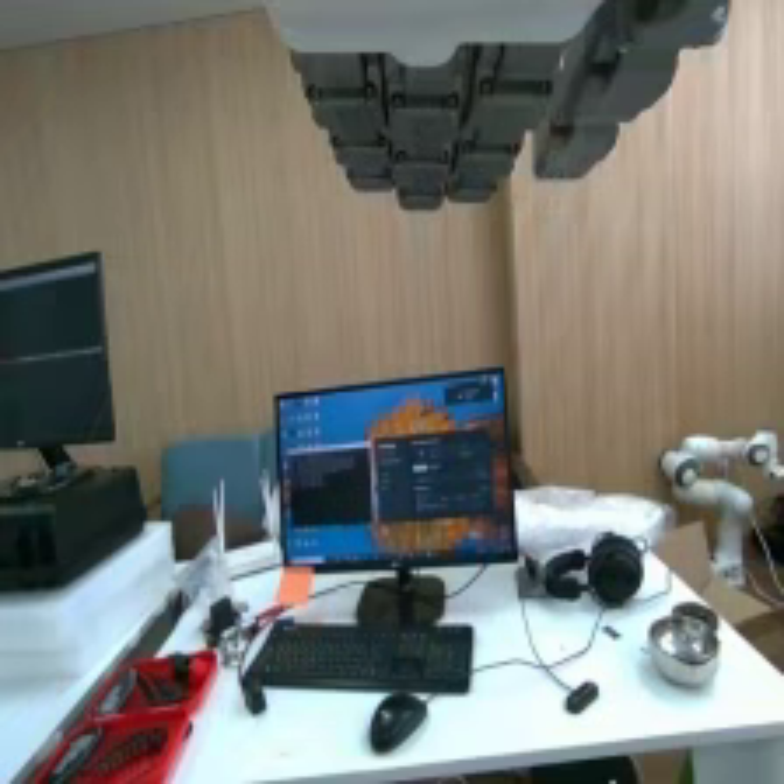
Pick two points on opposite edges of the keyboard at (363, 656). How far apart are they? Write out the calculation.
True span ≈ 42.8 cm
Edge pixels: (261, 653), (471, 661)
Apparent span = √((471 - 261)² + (661 - 653)²) = 210 px
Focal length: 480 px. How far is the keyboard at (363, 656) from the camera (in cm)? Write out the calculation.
Depth = focal length × true span / apparent span = 480 × 42.8 / 210 = 97.8 cm
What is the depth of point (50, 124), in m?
2.708
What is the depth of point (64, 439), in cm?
110.9
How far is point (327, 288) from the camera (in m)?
2.756
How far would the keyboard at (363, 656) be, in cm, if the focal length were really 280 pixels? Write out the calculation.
Depth = focal length × true span / apparent span = 280 × 42.8 / 210 = 57.1 cm
